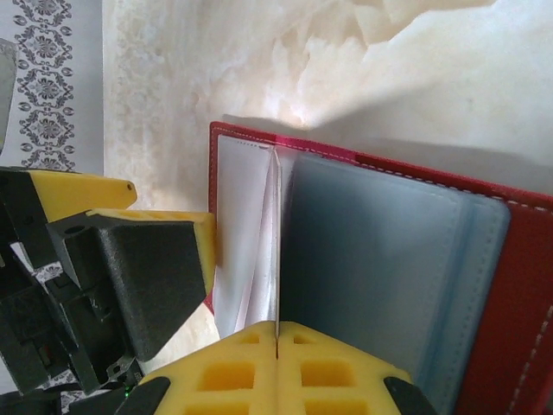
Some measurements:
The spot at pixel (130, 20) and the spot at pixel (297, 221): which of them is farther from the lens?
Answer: The spot at pixel (130, 20).
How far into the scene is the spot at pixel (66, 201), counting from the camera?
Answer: Close to 20.9 cm.
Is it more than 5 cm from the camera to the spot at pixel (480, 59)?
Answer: yes
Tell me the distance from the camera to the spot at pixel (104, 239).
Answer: I'd say 11.3 cm.
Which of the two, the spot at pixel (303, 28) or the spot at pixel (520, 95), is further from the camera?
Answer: The spot at pixel (303, 28) is more distant.
